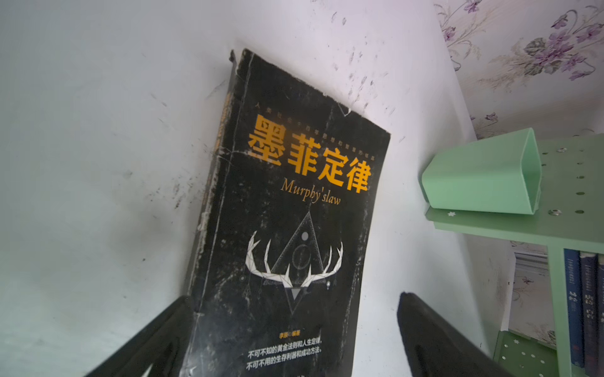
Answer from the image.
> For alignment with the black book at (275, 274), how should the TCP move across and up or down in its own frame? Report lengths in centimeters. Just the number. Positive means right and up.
(-1.4, -2.8)
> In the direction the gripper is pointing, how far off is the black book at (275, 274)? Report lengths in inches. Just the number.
1.7
